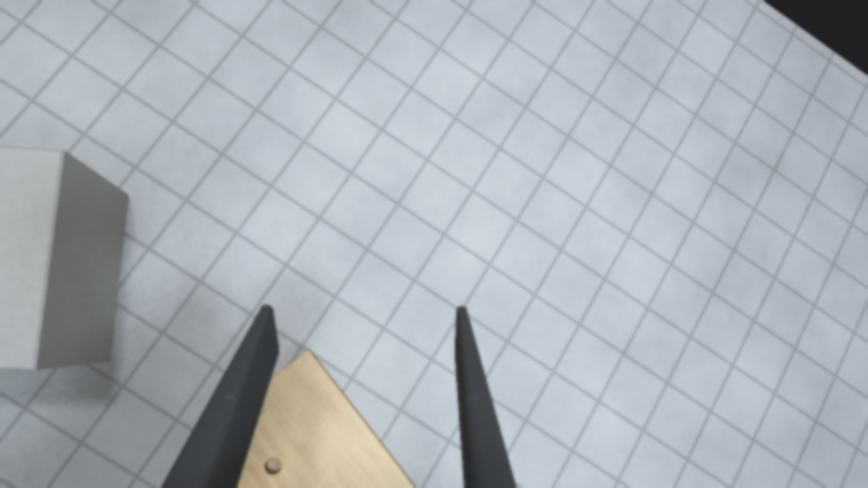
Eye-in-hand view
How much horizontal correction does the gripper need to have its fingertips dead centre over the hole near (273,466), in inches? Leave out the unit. 2.5
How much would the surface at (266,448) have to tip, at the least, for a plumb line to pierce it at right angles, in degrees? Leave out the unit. 0
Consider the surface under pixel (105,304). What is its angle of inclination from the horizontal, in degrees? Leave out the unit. 90
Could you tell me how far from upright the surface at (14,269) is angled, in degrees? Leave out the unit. 90
